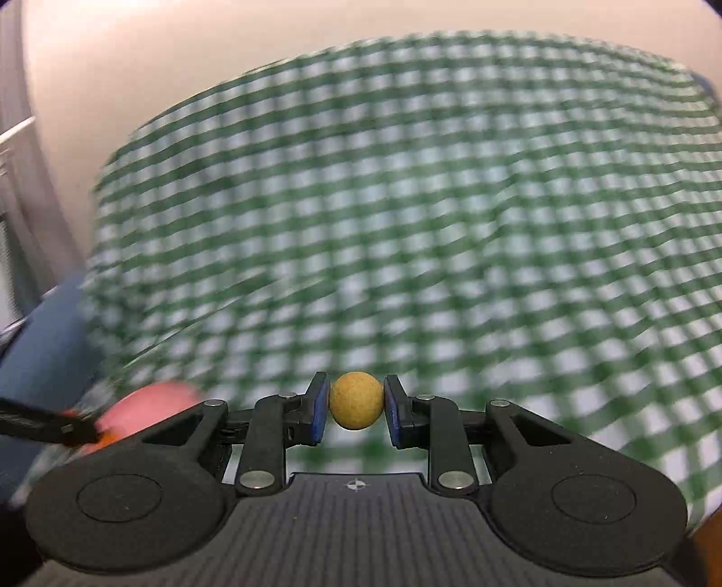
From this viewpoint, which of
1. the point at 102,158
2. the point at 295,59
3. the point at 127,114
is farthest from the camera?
the point at 102,158

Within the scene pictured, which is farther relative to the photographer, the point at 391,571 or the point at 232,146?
the point at 232,146

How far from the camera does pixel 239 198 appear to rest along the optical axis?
2.033 ft

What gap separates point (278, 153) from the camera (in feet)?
1.999

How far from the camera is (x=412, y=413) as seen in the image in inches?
4.03

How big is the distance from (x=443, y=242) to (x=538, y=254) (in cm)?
16.1

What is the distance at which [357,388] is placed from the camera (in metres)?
0.128

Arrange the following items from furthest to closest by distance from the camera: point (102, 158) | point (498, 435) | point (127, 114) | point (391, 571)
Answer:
point (102, 158)
point (127, 114)
point (498, 435)
point (391, 571)

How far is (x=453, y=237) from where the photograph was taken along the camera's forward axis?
0.543 meters

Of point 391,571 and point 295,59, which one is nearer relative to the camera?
point 391,571

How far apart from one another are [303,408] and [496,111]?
0.692m

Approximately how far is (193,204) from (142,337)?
0.291 m

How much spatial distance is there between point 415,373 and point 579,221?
40.4cm

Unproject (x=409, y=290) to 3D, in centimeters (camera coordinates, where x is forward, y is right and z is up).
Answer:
(50.6, 7.7, 1.7)

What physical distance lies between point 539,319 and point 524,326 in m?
0.024

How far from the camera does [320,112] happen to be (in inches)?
23.25

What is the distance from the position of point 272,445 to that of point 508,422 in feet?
0.195

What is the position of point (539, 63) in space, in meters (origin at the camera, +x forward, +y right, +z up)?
(0.529, 0.403, 0.531)

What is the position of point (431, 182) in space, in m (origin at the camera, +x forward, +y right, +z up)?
(0.590, 0.134, 0.222)

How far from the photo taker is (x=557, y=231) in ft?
1.607

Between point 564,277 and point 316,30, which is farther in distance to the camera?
point 316,30

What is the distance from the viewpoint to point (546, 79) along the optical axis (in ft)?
1.754

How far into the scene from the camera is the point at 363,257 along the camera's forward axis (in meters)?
0.569
